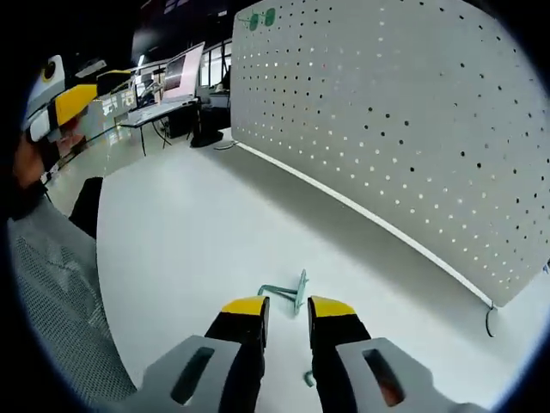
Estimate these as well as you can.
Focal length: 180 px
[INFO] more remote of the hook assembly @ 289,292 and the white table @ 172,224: The white table
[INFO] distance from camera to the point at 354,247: 215 millimetres
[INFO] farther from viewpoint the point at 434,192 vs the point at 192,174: The point at 192,174
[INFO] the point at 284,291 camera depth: 164 millimetres
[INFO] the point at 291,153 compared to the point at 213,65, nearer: The point at 291,153
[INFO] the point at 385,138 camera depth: 189 millimetres
